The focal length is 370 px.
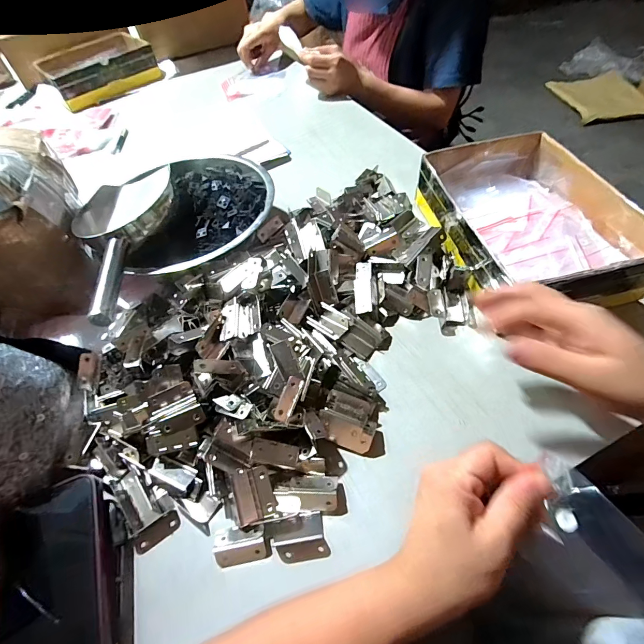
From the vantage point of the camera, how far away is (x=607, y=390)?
0.243 meters

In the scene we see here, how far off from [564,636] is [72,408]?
54.8cm

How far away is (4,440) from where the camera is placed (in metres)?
0.310

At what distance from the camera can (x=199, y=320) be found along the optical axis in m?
0.389

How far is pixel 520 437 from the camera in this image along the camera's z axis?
33.6 centimetres

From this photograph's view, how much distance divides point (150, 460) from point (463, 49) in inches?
36.47

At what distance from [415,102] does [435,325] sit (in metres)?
0.653

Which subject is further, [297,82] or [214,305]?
[297,82]

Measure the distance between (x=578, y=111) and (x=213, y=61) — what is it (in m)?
2.047

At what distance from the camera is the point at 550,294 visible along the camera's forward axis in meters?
0.286

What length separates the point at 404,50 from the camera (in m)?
0.827

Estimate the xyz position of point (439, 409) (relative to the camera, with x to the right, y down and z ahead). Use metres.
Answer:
(0.114, 0.085, 0.359)

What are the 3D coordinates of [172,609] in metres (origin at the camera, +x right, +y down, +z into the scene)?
(-0.115, 0.220, 0.285)

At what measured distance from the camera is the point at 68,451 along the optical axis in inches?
14.52

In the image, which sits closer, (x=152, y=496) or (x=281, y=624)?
(x=281, y=624)

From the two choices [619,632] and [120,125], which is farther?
[120,125]

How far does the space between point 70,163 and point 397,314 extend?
657mm

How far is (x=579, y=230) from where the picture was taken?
42.4 centimetres

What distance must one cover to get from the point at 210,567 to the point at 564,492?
0.268 m

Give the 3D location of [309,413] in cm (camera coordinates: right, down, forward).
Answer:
(-1.1, 8.5, 34.4)

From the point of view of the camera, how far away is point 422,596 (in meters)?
0.222

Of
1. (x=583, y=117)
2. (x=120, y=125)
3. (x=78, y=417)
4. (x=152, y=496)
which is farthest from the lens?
(x=583, y=117)

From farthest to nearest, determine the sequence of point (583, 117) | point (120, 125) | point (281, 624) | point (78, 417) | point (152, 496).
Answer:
point (583, 117) → point (120, 125) → point (78, 417) → point (152, 496) → point (281, 624)
